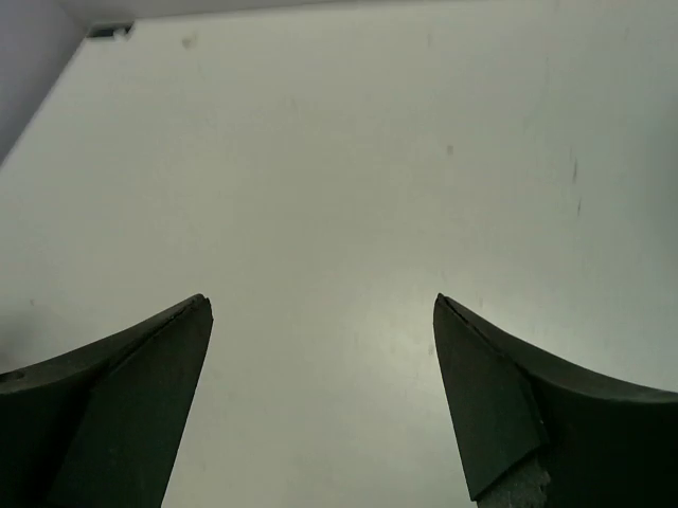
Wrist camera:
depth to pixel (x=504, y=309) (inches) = 12.7
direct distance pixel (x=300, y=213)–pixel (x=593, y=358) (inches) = 11.2
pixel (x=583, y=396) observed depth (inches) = 2.5
